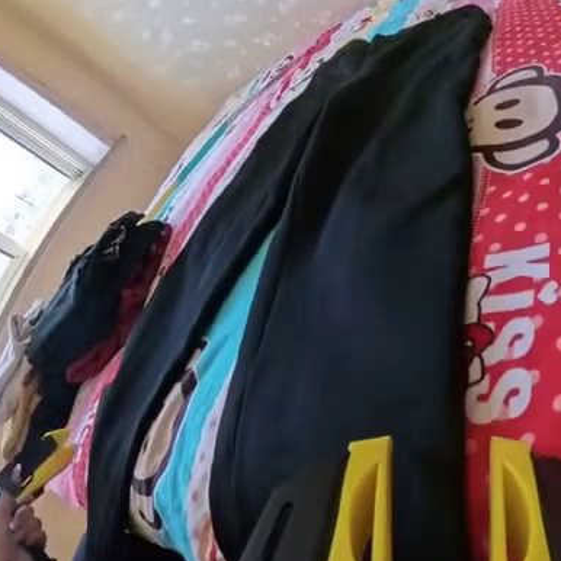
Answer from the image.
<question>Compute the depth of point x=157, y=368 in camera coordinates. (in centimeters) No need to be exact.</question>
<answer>Around 50 cm.</answer>
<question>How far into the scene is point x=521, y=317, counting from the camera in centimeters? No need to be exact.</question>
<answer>Estimated at 18 cm.</answer>
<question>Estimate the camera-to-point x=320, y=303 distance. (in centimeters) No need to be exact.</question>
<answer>Roughly 31 cm.</answer>
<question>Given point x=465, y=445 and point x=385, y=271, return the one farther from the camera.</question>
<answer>That's point x=385, y=271.</answer>
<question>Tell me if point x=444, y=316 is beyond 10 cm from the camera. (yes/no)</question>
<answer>yes</answer>
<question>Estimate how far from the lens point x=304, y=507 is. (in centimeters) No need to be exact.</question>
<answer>That's 8 cm.</answer>
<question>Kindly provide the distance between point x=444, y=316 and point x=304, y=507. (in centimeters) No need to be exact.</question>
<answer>approx 15 cm</answer>
